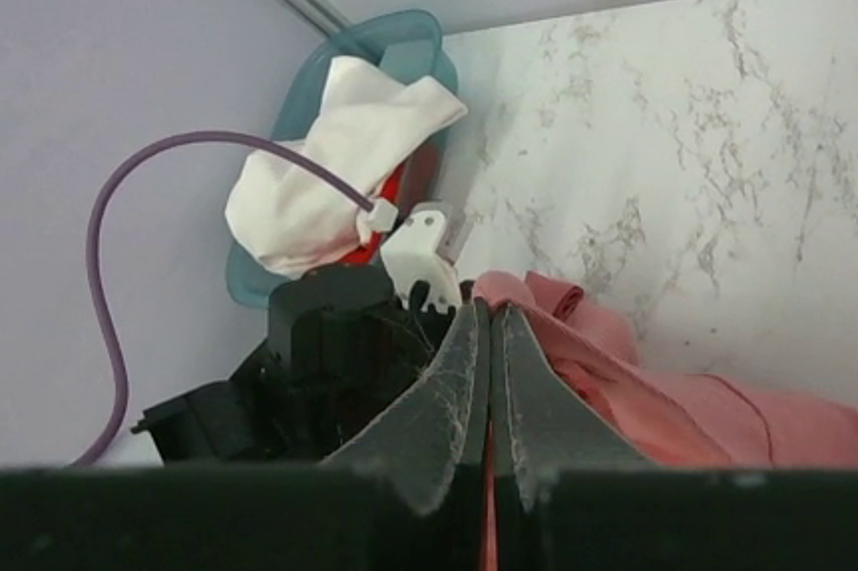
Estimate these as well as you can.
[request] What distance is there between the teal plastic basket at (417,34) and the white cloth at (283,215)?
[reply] Straight line: 25.6 cm.
